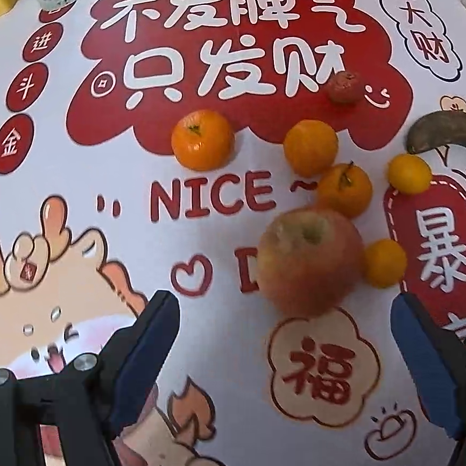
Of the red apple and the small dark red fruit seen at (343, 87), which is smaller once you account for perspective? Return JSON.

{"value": "small dark red fruit"}

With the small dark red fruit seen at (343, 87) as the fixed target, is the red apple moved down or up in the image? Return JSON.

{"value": "up"}

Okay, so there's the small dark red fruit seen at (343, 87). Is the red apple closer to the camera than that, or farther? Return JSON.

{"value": "closer"}

